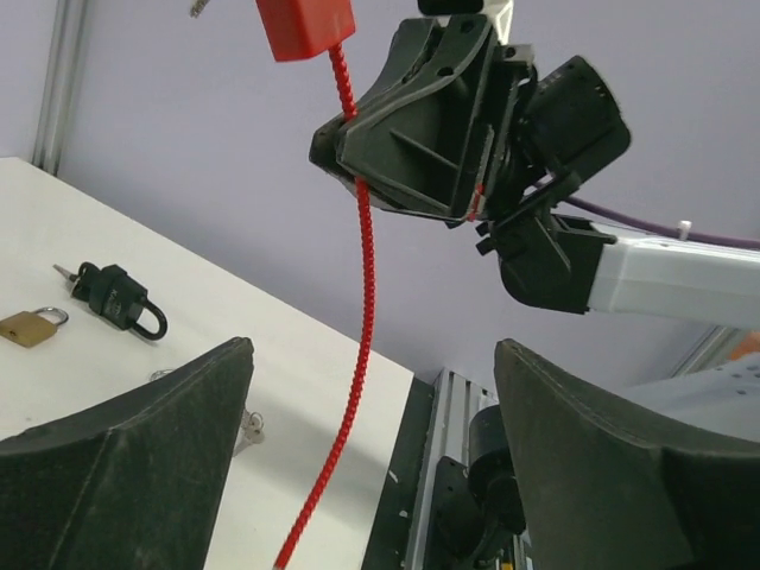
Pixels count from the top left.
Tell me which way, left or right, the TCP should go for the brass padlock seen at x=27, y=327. left
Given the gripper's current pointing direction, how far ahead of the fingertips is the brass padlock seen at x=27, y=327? about 167 mm
